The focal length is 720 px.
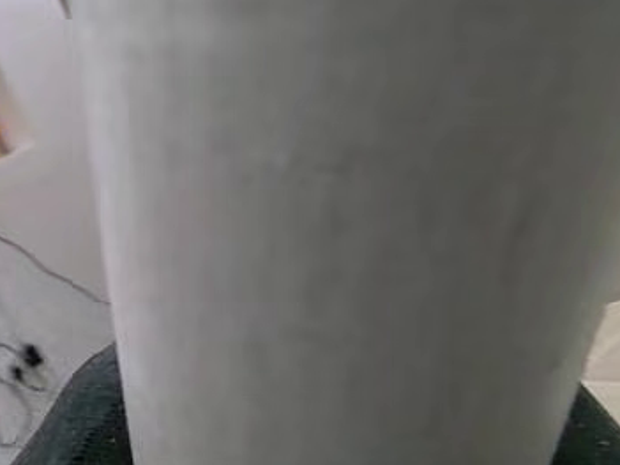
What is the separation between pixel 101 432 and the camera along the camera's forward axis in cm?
6.6

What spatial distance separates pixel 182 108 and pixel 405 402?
2.7cm

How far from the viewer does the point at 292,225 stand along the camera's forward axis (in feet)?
0.167

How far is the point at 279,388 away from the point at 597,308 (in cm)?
2.7

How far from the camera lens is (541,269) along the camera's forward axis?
0.054 metres

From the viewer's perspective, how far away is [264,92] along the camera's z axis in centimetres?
4.7

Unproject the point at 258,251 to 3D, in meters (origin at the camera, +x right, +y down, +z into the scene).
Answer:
(-0.004, 0.002, 0.052)

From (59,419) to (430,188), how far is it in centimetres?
4.3

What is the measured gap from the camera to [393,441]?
55mm

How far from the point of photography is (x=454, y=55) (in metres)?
0.046

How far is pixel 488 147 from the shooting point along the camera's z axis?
0.049m

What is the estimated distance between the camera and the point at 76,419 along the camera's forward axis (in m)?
0.067

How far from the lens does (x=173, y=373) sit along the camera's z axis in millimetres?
54

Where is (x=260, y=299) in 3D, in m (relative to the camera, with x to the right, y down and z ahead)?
(-0.004, 0.005, 0.054)

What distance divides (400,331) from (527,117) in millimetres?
17

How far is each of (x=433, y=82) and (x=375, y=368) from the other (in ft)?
0.070

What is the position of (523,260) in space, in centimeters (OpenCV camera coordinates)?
(1.5, 0.2, 5.3)
